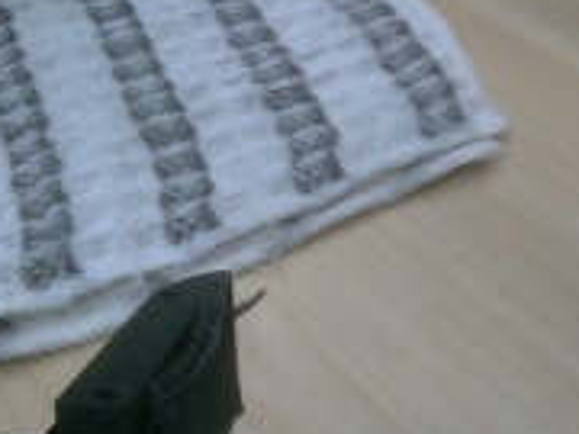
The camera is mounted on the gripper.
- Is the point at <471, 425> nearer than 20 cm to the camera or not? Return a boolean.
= True
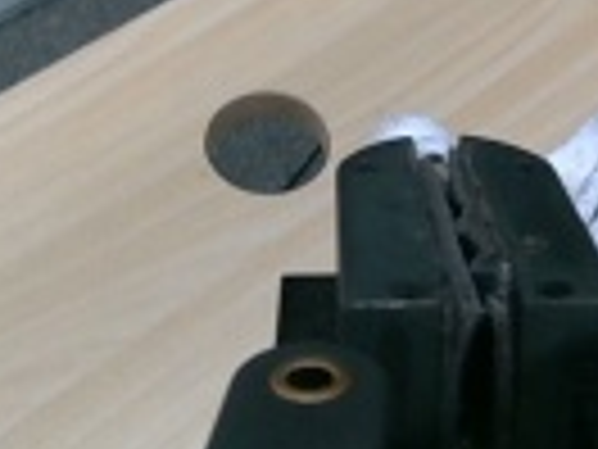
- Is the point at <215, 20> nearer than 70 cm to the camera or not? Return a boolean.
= True
